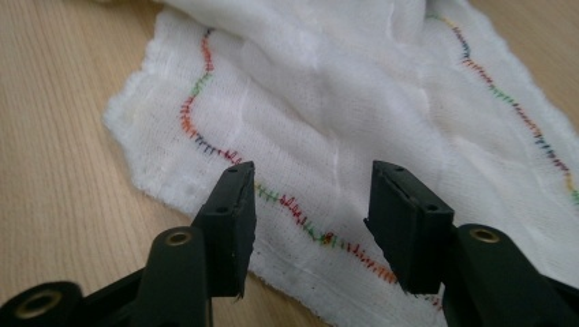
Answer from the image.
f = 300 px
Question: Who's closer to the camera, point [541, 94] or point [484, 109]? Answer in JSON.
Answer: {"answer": "point [484, 109]"}

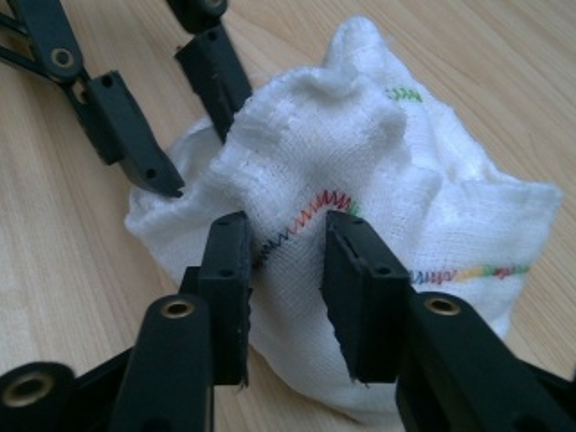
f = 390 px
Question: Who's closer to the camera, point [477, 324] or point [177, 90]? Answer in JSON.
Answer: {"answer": "point [477, 324]"}

